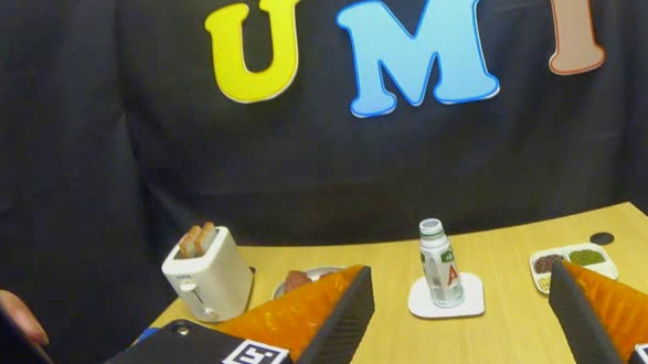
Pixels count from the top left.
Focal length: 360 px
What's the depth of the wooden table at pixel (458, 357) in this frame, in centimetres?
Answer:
47.9 centimetres
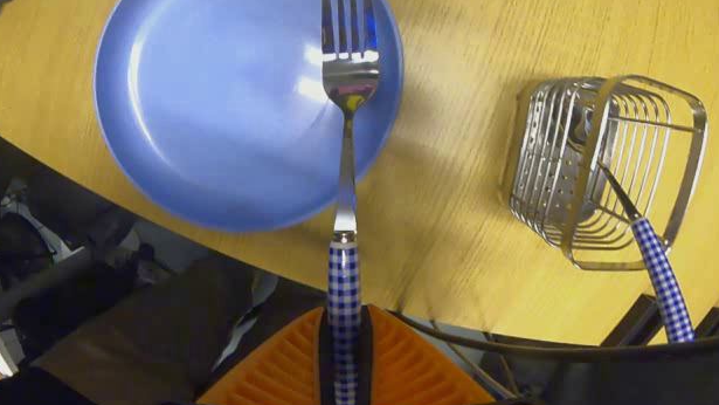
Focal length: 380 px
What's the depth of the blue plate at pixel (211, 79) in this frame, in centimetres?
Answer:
22.6 centimetres
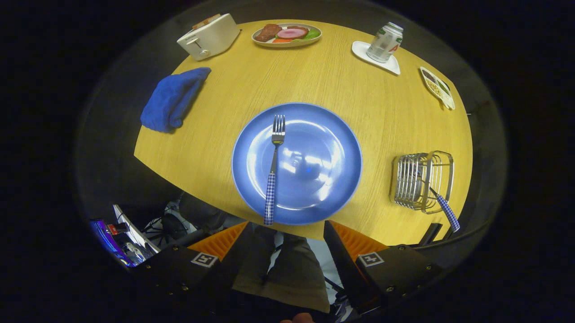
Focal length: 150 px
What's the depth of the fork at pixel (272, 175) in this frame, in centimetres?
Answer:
22.6 centimetres
